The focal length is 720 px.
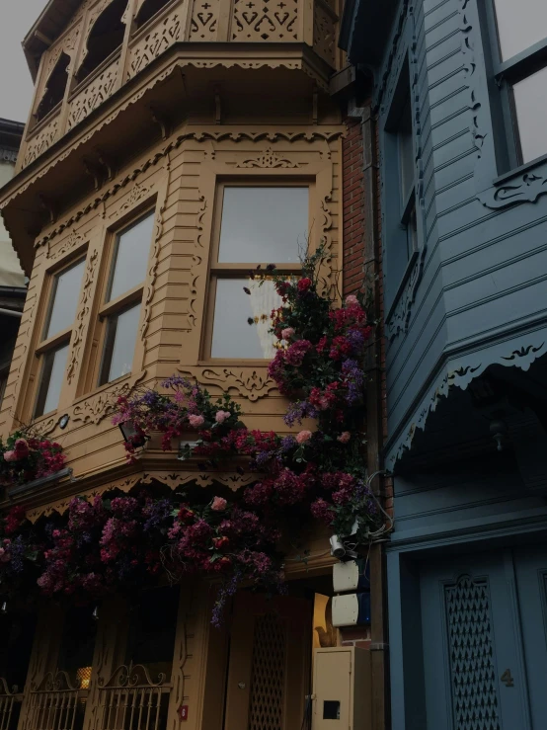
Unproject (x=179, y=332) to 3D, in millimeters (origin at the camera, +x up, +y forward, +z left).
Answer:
(320, 7066, 925)

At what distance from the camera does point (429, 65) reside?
17.8 ft

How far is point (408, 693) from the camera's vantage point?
509 centimetres

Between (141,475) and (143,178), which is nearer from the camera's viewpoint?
(141,475)

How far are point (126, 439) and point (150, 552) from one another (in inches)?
43.2

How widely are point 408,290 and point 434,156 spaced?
107 cm

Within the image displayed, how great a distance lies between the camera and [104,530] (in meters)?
6.53

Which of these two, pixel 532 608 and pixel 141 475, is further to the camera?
pixel 141 475

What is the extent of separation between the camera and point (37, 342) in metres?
9.25

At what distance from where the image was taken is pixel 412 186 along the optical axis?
6.72 m

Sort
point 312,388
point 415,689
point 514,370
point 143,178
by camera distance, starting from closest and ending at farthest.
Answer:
point 514,370 → point 415,689 → point 312,388 → point 143,178

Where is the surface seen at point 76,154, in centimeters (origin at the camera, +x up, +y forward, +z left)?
(267, 916, 251)

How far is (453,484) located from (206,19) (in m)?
6.18

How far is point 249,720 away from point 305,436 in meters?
2.76

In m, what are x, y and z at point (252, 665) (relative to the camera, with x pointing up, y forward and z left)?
(-2.84, 6.82, 0.20)

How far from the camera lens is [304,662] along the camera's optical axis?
7.11 metres

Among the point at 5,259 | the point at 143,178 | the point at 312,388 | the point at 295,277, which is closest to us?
the point at 312,388

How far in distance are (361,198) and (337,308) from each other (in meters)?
1.36

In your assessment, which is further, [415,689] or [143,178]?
[143,178]

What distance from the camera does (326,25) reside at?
8.62 meters

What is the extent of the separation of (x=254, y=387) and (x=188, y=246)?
1.83 metres

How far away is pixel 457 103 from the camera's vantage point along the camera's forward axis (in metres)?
5.04

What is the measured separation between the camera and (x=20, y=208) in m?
10.1
